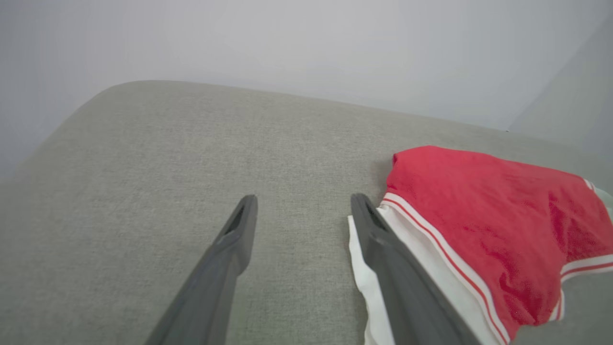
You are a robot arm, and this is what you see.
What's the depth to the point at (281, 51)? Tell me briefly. 0.514 m, roughly.
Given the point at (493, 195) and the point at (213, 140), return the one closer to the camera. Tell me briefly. The point at (493, 195), by the look of it.
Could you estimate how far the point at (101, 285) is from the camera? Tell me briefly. Roughly 0.168 m.
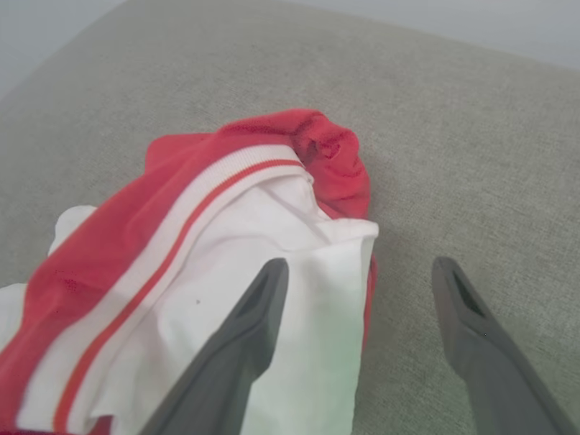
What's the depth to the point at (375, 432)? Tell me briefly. 0.170 m, roughly.
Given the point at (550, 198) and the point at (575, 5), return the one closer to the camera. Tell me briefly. The point at (550, 198), by the look of it.
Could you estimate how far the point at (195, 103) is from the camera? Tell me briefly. Roughly 0.331 m.
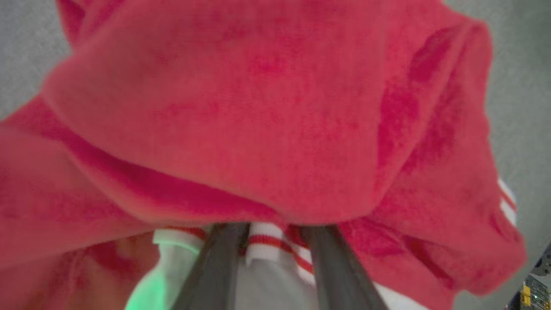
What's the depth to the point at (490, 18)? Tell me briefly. 0.133 m, roughly.
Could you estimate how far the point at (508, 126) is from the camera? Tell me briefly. Roughly 0.135 m.
